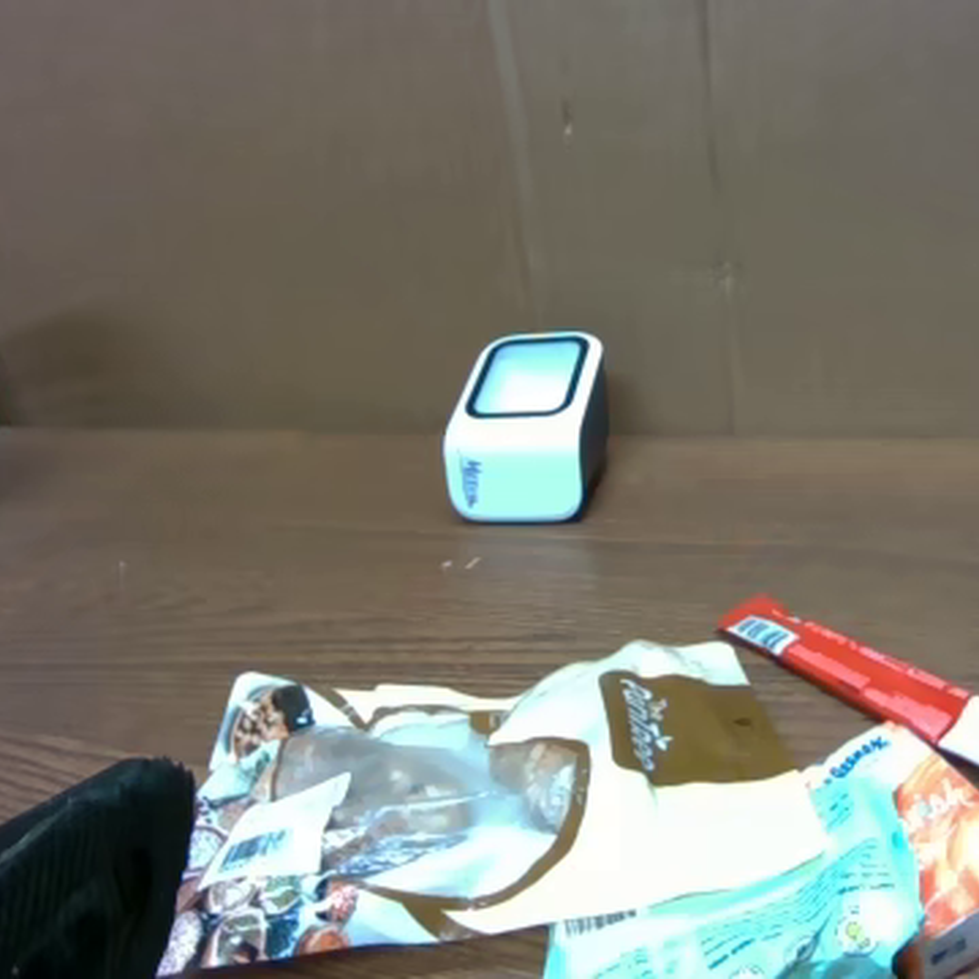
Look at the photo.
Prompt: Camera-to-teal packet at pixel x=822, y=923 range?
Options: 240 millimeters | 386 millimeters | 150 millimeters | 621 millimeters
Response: 240 millimeters

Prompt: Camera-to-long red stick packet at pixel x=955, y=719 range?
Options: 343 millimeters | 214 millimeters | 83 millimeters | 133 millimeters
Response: 343 millimeters

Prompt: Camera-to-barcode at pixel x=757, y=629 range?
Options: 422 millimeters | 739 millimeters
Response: 422 millimeters

